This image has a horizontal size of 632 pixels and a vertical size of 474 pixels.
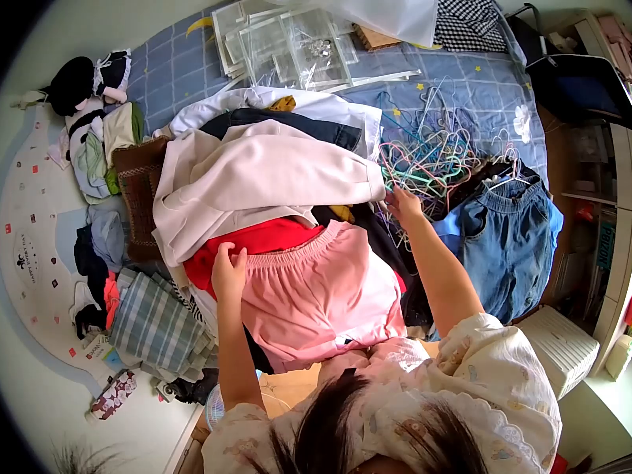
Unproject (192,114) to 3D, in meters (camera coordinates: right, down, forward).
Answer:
(-0.416, -0.398, 0.653)

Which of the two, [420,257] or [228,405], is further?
[420,257]

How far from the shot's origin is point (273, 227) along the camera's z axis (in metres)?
0.528

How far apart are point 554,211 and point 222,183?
3.850 ft

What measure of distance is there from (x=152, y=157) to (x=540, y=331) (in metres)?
2.339

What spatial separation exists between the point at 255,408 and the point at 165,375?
0.939m

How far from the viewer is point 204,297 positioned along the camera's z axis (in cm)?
61.7

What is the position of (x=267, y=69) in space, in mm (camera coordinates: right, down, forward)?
(-169, -538, 640)

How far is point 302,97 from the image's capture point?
64.7 cm

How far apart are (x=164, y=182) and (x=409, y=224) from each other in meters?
0.615

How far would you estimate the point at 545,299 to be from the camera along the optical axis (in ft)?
4.074

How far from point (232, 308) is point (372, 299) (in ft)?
1.197

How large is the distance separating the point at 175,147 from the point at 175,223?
0.223 meters

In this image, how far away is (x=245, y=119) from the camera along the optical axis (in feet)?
1.953

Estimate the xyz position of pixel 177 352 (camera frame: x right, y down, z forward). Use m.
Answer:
(-0.605, 0.484, 0.835)

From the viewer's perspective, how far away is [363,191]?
59.1 centimetres

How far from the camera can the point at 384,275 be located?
24.62 inches

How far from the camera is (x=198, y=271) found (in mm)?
576

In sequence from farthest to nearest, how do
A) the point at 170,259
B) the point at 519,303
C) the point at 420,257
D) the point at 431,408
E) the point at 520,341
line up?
the point at 519,303, the point at 170,259, the point at 420,257, the point at 520,341, the point at 431,408

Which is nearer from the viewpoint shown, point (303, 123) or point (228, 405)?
point (228, 405)

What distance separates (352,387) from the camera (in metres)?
0.228

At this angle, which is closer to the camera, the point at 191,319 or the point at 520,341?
the point at 520,341

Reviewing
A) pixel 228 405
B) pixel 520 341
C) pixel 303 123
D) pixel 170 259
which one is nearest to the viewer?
pixel 520 341
